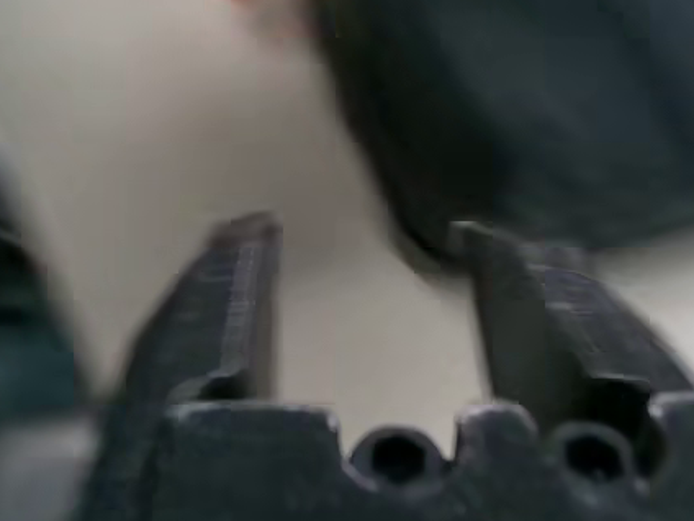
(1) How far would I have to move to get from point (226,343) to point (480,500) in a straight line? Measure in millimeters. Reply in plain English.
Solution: 30 millimetres
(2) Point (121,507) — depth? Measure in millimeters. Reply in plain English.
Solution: I'd estimate 63 millimetres.
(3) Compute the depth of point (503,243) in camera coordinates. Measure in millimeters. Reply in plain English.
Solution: Approximately 95 millimetres.
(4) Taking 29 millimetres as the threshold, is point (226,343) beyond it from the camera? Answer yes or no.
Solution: Yes.
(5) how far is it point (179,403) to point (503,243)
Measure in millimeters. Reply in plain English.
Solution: 51 millimetres or so.
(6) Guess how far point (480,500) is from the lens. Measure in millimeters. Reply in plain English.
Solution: The depth is 57 millimetres.
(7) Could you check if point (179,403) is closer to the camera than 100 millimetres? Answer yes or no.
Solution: Yes.
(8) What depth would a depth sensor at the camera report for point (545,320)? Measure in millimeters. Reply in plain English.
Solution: Roughly 76 millimetres.
